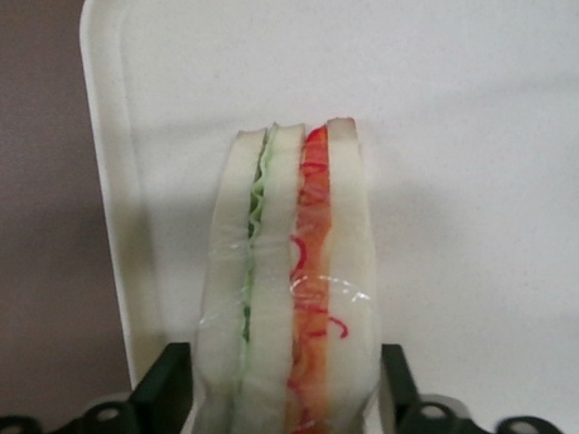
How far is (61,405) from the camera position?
0.740 ft

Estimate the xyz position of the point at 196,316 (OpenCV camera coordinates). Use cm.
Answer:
(-3.9, 4.1, 20.9)

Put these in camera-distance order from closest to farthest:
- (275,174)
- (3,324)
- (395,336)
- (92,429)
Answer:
(92,429) → (275,174) → (395,336) → (3,324)

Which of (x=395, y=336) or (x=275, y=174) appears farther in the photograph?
(x=395, y=336)

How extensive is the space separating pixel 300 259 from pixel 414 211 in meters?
0.065

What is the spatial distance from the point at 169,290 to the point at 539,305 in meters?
0.153

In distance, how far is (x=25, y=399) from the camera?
227mm

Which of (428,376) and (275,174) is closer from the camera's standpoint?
(275,174)

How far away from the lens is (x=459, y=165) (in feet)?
0.621

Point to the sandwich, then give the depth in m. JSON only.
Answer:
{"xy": [283, 313], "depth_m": 0.145}

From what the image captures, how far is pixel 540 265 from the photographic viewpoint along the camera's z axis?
191 mm

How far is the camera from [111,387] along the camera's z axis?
0.222m

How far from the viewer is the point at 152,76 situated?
198 millimetres

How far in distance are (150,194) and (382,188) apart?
0.095 m

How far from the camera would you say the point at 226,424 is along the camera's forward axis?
12.6 cm

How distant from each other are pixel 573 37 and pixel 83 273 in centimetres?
22.0

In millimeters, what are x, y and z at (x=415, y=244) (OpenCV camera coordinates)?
(51, 11, 196)

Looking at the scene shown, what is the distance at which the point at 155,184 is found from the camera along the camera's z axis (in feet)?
0.669
